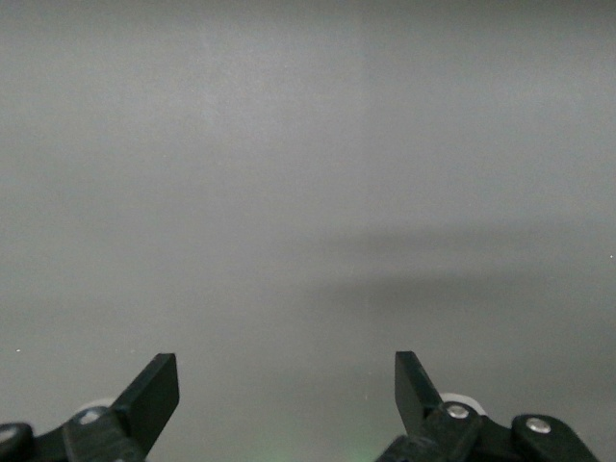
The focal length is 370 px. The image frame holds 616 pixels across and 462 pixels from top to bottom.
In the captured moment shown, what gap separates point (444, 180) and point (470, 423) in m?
0.475

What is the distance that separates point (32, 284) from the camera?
0.583m

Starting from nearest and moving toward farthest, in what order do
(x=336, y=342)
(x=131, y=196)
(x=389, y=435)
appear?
(x=131, y=196), (x=336, y=342), (x=389, y=435)

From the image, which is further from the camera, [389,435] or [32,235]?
[389,435]

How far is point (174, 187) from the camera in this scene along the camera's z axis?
54.3cm

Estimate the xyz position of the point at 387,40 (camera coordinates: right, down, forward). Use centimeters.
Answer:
(10.1, -25.8, 49.2)

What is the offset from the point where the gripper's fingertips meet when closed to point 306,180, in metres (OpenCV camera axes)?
(0.004, -0.141, 0.372)

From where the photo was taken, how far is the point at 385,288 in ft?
1.878

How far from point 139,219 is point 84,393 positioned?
32.6 cm

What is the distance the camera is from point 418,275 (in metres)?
0.567

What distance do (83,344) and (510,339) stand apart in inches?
27.21

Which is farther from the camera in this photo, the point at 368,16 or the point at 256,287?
the point at 256,287

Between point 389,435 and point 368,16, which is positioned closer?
point 368,16

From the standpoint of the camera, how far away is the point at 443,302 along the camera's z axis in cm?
57.6

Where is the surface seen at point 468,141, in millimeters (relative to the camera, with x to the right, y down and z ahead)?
(220, -132, 519)

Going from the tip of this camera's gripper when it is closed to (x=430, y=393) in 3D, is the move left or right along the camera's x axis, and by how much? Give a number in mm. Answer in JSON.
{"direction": "right", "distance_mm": 48}

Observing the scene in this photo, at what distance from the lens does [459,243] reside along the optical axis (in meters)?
0.554

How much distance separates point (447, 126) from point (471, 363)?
37.5 centimetres

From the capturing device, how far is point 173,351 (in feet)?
1.990

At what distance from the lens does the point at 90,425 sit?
0.330ft

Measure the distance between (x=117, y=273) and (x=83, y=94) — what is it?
0.264 meters

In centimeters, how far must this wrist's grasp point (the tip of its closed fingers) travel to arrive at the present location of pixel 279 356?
46.2

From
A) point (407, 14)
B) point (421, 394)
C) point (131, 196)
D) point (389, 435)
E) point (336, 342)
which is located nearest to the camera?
point (421, 394)

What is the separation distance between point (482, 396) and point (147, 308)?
565 millimetres

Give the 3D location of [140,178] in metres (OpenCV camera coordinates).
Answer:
(-0.249, -0.083, 0.541)

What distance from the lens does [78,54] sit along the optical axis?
0.503 metres

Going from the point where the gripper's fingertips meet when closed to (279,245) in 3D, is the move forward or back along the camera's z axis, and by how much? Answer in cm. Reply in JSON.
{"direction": "forward", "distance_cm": 39.6}
